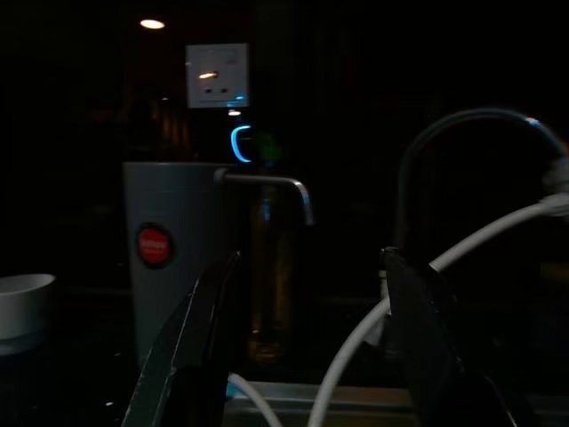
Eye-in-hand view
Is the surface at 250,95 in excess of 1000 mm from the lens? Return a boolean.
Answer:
false
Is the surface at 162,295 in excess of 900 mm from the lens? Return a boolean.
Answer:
false
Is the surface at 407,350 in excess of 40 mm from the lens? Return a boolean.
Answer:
true
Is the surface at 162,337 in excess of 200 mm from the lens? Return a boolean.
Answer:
false
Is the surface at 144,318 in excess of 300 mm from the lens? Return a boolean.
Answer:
true
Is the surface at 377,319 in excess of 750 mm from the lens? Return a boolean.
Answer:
false
